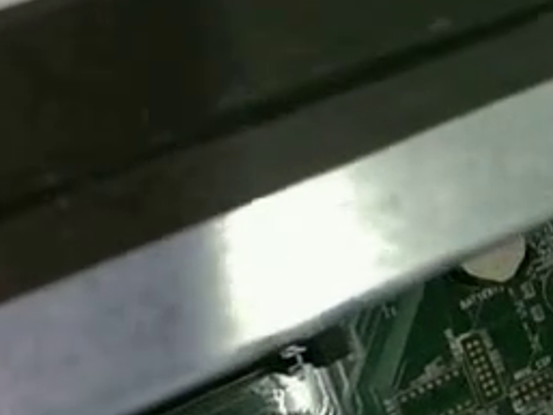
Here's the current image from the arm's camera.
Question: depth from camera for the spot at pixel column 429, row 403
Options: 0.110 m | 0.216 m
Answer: 0.216 m

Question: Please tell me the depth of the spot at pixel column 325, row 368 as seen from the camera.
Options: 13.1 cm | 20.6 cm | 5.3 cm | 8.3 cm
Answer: 20.6 cm

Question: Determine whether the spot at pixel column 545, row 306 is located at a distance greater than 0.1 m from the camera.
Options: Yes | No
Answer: Yes

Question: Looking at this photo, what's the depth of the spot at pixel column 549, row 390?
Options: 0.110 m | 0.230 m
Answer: 0.230 m

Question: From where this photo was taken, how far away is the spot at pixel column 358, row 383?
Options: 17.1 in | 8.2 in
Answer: 8.2 in

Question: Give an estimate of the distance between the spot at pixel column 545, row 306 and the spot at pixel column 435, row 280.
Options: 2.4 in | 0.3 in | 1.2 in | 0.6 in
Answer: 1.2 in

